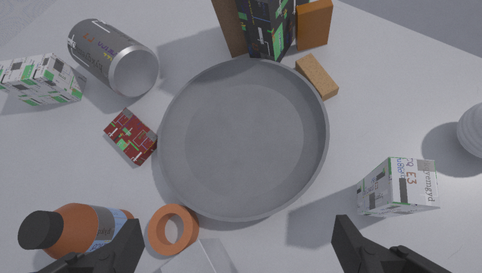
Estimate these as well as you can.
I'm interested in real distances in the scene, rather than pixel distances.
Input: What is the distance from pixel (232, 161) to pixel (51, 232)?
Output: 175 millimeters.
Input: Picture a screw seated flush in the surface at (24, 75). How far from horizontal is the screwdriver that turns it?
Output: 90 degrees.
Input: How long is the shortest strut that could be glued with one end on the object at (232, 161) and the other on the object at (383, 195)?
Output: 37 millimeters.
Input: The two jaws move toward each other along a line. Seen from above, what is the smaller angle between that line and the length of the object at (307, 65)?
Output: 66 degrees.
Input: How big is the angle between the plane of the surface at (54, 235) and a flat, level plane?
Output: 90 degrees.
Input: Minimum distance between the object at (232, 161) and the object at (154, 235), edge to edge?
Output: 7 millimeters.
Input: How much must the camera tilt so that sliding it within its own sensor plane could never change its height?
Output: 25 degrees.
